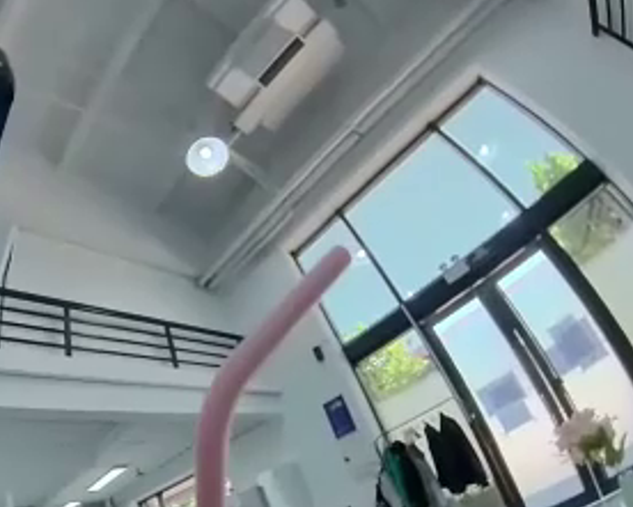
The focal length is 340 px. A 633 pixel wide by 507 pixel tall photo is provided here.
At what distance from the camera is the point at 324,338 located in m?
4.134

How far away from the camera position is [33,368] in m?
2.023

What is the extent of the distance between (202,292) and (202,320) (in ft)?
2.072

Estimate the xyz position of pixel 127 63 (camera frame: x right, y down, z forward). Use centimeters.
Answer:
(-213.2, -249.1, 379.8)

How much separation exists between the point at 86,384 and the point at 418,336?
3.428m

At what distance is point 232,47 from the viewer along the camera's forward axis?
3.647m

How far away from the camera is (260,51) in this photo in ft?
11.840

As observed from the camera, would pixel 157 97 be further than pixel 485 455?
Yes

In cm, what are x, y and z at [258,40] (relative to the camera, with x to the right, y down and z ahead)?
(-51.4, -235.3, 368.5)

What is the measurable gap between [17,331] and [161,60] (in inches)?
143.50

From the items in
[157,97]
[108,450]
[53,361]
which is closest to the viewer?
[53,361]

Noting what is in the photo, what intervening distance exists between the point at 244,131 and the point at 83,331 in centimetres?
301.4

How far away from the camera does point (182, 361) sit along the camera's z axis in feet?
12.149

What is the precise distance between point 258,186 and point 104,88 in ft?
8.733

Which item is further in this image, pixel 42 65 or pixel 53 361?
pixel 42 65

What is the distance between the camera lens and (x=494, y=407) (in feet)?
10.507

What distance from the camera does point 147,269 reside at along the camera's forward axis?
4.615m

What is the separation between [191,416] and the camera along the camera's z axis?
3.047m

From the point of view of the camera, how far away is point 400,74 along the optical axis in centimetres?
425.6

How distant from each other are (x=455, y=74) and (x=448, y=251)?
7.135ft

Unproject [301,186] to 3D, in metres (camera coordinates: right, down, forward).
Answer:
(-0.180, -0.876, 4.721)

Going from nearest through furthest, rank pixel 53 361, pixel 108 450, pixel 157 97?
pixel 53 361
pixel 108 450
pixel 157 97
